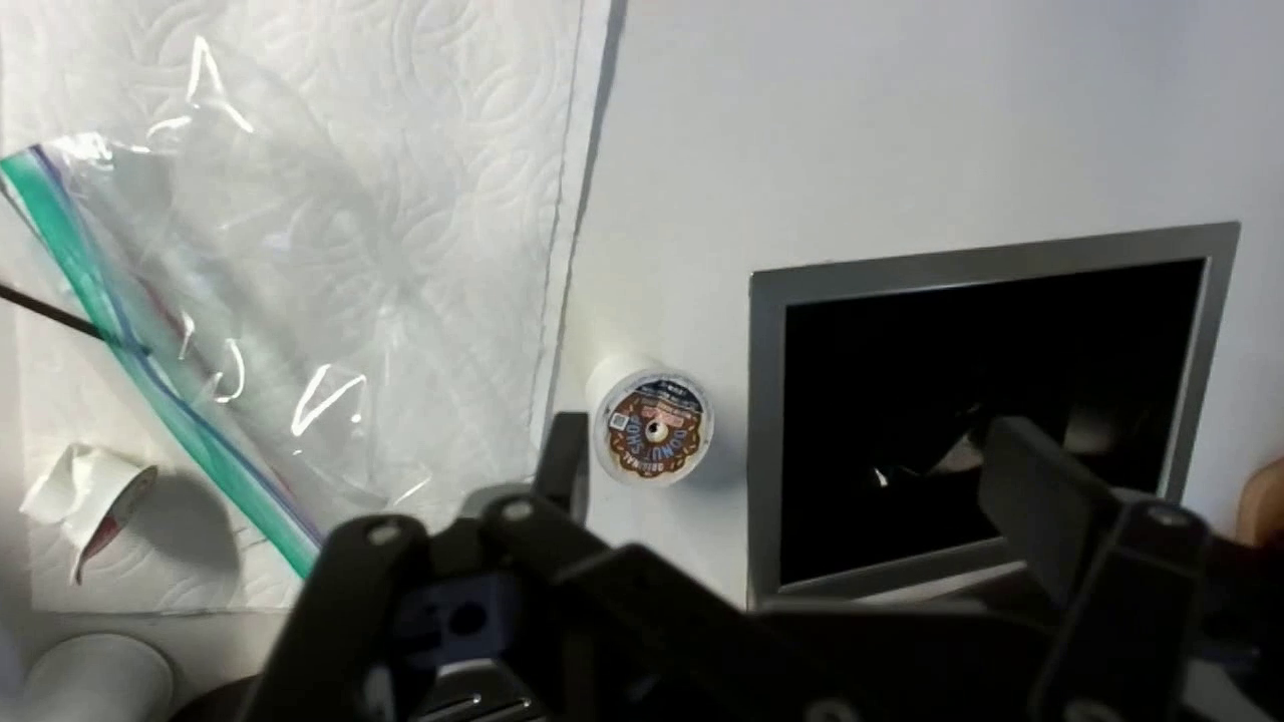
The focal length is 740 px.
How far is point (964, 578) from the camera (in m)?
0.422
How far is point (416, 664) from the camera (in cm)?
11.0
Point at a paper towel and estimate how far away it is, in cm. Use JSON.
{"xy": [447, 83], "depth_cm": 26.6}
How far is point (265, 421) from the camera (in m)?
0.283
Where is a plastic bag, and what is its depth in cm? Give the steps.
Position in the image: (194, 219)
Edges: (145, 134), (393, 500)
Size in the image = sqrt((393 - 145)^2 + (500 - 134)^2) = 442 px
Physical size: about 15.8 cm
Distance from the camera = focal length * physical size / size in the image = 740 * 15.8 / 442 = 26.5 cm
